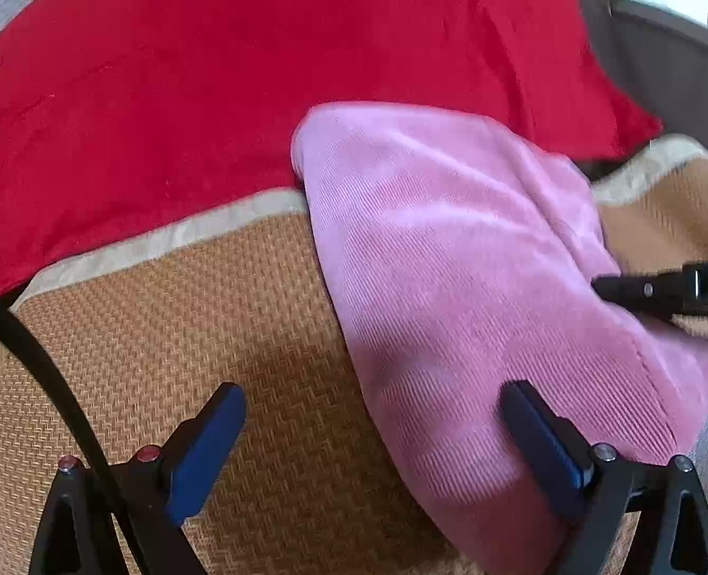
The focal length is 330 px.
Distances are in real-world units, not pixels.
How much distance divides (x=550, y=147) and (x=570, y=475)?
1.454 ft

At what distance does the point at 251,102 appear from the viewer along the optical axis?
0.285m

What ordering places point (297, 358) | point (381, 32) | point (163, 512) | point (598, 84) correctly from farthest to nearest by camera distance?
point (598, 84) > point (381, 32) > point (297, 358) > point (163, 512)

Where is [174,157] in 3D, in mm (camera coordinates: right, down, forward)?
(-193, -139, 288)

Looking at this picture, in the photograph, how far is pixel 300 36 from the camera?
0.274 meters

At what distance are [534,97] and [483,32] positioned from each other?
0.113 meters

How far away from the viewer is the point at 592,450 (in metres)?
0.061

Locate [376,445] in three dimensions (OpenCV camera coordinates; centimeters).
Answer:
(1.2, 9.5, 17.8)

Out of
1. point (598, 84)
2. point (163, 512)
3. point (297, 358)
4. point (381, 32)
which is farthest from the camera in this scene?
point (598, 84)

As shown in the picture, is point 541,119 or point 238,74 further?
point 541,119

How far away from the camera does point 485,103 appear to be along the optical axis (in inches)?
12.58

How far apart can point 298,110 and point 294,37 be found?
95 mm

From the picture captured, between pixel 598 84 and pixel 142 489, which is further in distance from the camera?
pixel 598 84

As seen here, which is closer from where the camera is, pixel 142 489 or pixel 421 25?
pixel 142 489

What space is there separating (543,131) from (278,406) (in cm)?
44.9

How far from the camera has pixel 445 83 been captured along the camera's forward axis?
0.305 metres

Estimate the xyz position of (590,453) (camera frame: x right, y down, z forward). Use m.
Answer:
(0.062, 0.044, 0.060)

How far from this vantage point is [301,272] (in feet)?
0.906

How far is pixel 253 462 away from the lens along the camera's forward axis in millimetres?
171

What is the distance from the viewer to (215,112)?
0.282 meters

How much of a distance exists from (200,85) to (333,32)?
6.14 inches

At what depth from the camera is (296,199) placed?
353 mm

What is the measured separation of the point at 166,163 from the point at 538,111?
0.464m
